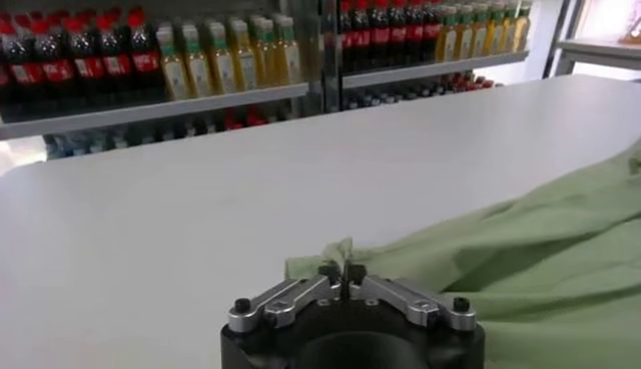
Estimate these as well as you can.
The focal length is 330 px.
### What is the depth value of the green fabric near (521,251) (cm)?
26.8 cm

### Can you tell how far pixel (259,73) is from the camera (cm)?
104.9 cm

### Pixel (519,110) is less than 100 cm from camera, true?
yes

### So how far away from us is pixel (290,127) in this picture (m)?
0.566 m

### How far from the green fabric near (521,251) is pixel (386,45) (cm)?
104.7 cm

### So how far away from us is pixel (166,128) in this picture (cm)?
119.4 cm

